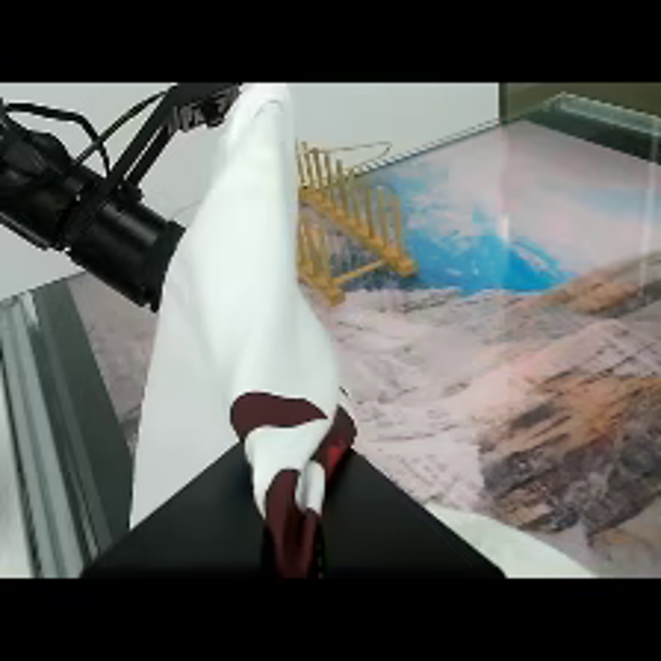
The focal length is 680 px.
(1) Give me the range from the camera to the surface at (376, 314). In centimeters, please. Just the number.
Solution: 81.3
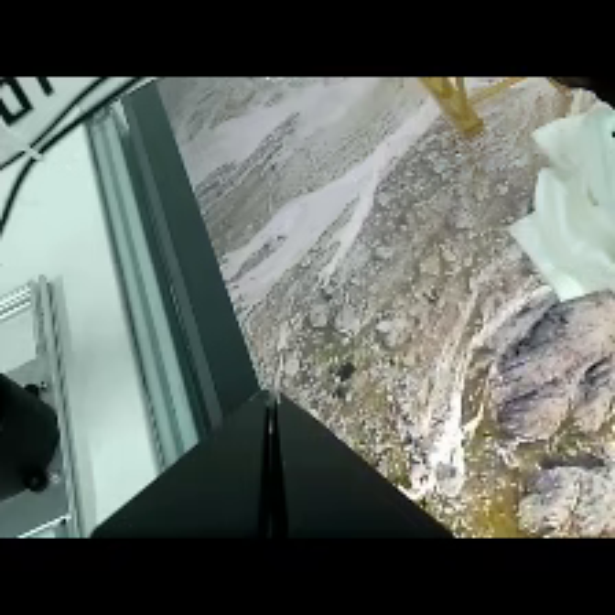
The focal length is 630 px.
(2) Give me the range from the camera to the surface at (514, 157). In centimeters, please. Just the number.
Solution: 59.2
